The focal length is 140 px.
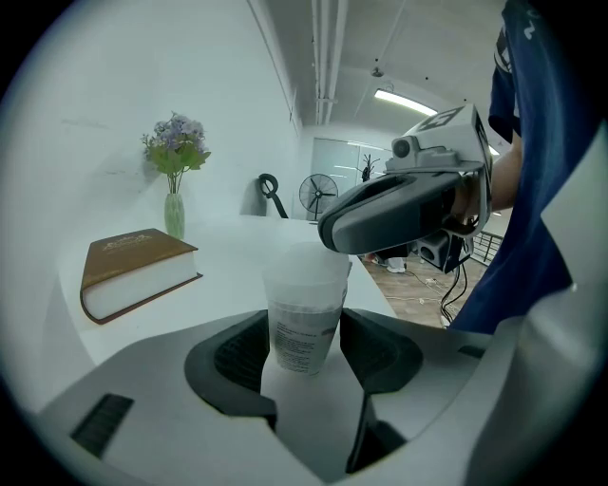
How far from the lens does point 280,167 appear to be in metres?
1.695

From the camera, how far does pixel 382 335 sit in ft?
0.178

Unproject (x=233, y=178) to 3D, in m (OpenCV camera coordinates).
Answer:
(-0.433, -0.376, 0.761)

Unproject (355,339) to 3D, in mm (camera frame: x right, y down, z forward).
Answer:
(29, 57, 71)

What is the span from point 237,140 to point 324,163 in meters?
2.754

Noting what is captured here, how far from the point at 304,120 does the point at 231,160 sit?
320.0cm

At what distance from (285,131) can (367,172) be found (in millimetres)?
1445

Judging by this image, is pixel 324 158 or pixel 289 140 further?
pixel 324 158

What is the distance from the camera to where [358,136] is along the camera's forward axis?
9.362ft

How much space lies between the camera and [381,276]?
2.068 metres

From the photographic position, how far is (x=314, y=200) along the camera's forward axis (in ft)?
9.896

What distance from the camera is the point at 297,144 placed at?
8.605 ft

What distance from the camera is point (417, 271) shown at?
7.486ft

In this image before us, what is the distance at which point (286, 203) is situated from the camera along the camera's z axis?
2318 mm

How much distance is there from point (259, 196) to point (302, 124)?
2.847 m

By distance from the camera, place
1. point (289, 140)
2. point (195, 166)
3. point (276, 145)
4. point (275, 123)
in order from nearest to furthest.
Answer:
point (195, 166) → point (275, 123) → point (276, 145) → point (289, 140)

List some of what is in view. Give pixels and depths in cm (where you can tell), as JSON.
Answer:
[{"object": "slim green vase", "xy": [174, 214], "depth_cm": 29.6}, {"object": "white table", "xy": [229, 284], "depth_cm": 19.1}, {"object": "container", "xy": [304, 318], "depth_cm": 6.7}, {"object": "brown hardback book", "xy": [137, 271]}]

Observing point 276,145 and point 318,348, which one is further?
point 276,145
